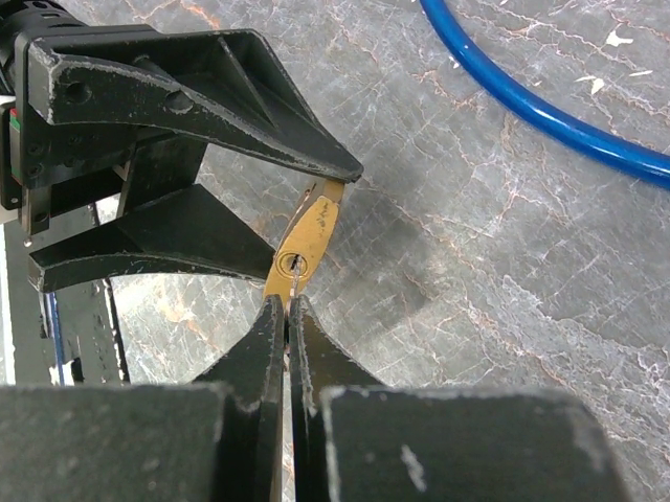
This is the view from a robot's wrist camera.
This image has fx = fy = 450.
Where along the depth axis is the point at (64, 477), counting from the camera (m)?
0.029 m
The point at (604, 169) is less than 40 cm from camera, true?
yes
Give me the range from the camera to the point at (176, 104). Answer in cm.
15.4 cm
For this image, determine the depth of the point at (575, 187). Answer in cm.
22.5 cm
